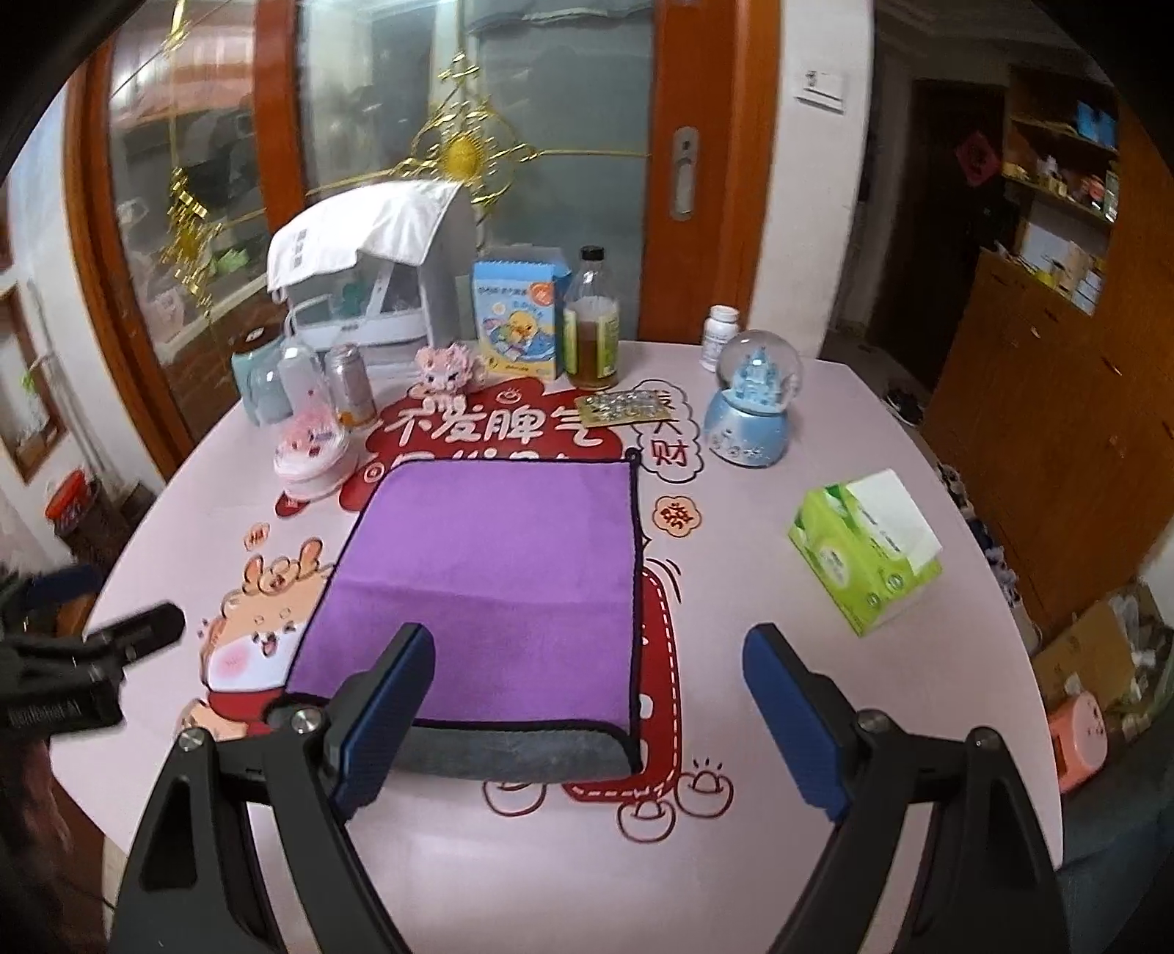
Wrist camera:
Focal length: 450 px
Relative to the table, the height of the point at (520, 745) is 2.0 cm.
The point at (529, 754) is 2.1 cm above the table.
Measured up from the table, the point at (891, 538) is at 7.1 cm.
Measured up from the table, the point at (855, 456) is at 0.0 cm.
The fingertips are 21.0 cm off the table.
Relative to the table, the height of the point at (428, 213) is 25.5 cm.
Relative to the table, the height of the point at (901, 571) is 6.6 cm.
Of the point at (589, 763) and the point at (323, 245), the point at (589, 763) is lower.
